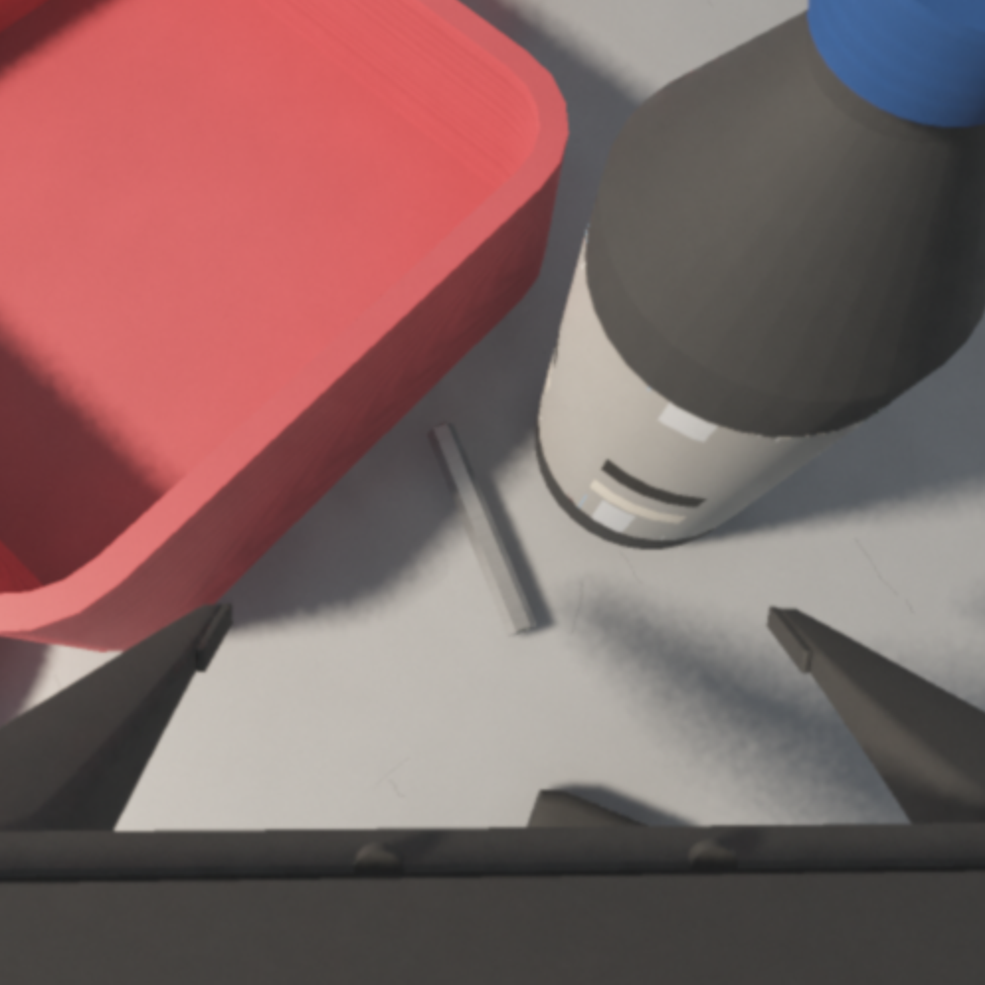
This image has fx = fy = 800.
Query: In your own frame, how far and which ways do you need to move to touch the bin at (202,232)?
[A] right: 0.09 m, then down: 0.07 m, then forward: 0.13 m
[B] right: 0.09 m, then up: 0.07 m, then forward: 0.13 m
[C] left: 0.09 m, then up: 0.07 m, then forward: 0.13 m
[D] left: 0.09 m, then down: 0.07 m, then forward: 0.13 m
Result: C
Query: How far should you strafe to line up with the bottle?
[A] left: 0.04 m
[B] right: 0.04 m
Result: B
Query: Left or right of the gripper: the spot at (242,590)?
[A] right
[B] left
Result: B
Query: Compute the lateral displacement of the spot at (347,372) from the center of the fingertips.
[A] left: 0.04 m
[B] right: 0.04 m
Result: A
